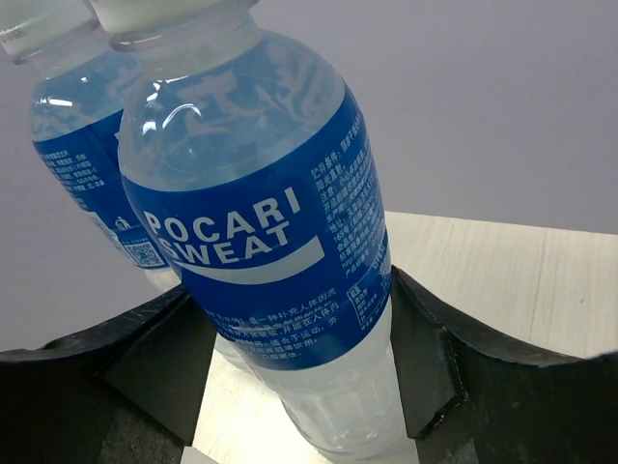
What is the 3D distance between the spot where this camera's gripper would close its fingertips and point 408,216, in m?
0.158

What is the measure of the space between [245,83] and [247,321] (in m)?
0.056

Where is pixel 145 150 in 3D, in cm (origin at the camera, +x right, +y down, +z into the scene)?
(-3.7, -1.7, 8.2)

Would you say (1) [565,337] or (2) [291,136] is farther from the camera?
(1) [565,337]

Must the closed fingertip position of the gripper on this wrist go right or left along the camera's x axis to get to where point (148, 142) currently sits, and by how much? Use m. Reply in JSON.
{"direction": "left", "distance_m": 0.031}

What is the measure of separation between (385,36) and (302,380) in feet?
1.049

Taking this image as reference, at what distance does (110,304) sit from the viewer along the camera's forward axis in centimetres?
58.4

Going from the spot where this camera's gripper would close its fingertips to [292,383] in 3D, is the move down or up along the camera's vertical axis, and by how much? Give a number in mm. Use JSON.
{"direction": "down", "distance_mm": 27}

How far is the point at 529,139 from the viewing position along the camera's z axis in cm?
34.1

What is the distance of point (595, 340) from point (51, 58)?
258mm

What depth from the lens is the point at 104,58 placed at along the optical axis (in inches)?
5.39

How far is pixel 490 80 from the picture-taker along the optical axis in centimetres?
32.1

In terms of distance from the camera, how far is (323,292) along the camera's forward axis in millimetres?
93

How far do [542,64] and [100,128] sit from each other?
312mm

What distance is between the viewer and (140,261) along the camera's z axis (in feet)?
0.560

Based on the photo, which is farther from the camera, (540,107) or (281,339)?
(540,107)

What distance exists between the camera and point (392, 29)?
0.329 m

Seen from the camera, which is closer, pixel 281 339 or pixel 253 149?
pixel 253 149

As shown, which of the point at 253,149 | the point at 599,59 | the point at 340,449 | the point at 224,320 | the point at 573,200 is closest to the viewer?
the point at 253,149

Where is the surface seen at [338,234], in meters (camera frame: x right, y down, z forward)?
(0.005, 0.001, 0.089)

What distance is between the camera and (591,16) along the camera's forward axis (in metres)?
0.258

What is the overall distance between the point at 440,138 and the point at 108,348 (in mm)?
374

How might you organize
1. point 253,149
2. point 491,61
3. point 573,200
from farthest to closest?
1. point 573,200
2. point 491,61
3. point 253,149

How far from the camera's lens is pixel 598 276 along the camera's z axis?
20.3 centimetres

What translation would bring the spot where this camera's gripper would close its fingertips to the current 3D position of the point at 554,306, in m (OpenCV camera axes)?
(0.132, 0.022, 0.050)

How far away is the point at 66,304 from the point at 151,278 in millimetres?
451

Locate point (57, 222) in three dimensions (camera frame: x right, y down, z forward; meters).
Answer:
(-0.349, -0.010, 0.505)
